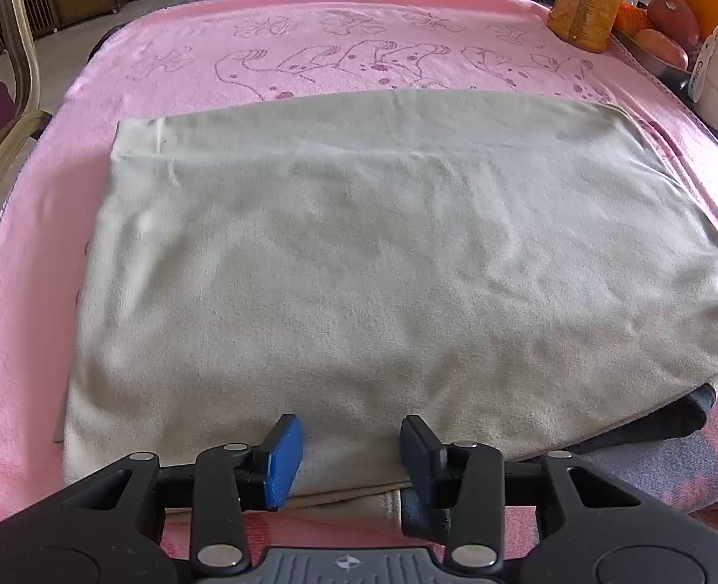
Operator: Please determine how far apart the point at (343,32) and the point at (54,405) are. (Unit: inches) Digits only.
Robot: 16.2
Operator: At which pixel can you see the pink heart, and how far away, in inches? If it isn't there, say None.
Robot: None
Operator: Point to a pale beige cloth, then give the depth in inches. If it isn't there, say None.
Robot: (376,264), 8.2 inches
